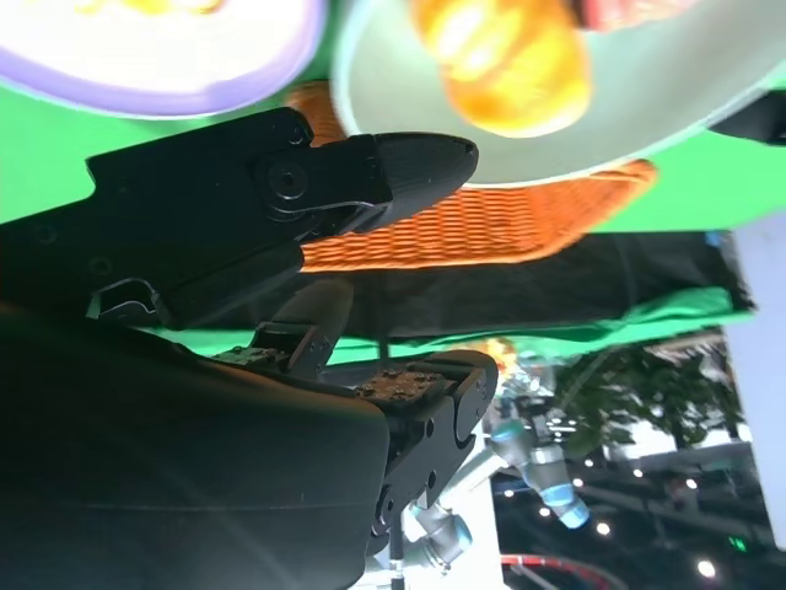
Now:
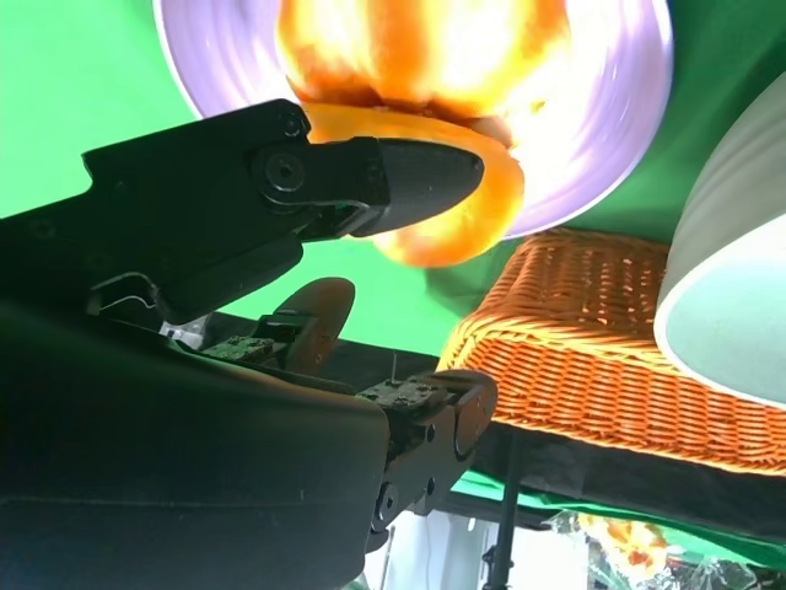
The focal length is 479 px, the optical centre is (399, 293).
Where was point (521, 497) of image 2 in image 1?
[392, 348]
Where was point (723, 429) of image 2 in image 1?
[501, 231]
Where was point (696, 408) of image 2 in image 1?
[480, 220]
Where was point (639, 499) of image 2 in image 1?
[487, 321]
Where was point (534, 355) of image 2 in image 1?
hidden
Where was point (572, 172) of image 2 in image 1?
[293, 23]
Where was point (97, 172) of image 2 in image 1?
on the gripper
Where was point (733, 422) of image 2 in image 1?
[507, 224]
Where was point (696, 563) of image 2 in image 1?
[538, 357]
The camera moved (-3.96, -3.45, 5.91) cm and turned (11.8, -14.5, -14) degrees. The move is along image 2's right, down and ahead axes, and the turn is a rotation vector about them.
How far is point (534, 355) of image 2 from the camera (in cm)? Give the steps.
Match in image 1: hidden, so can't triangulate
Depth by eye: about 37.3 cm
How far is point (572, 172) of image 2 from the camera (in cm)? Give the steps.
Match in image 1: (293, 23)
Lens distortion: small
With the camera's turn undone = (293, 23) rotated by (-11.8, 14.5, 14) degrees = (469, 140)
Parallax in x = 469 - 572 = -103 px
Pixels from centre = 469 - 399 = 70 px
Depth = (focal length * move right - pixels from centre * move ahead) / parallax = (479 * (-3.96) - 70 * 5.91) / (-103) = (-1896.84 - 413.7) / (-103) = -2310.54 / (-103) = 22.4 cm
